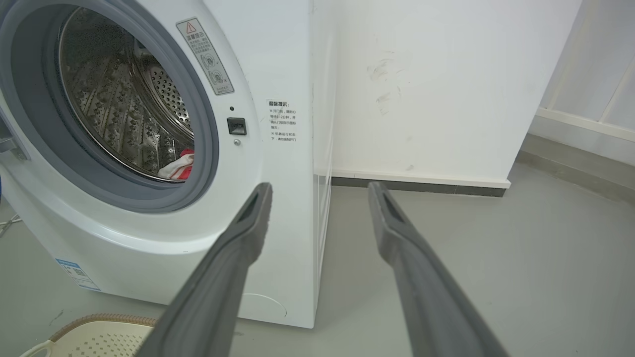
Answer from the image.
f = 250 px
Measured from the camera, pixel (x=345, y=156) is 96 centimetres away.
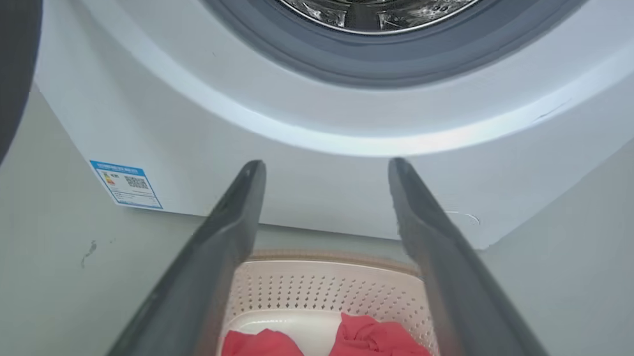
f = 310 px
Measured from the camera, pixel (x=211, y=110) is 32 centimetres away.
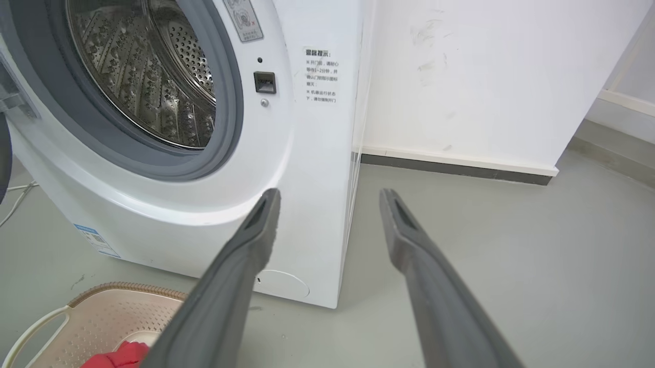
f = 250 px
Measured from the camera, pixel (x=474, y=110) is 78 centimetres away.
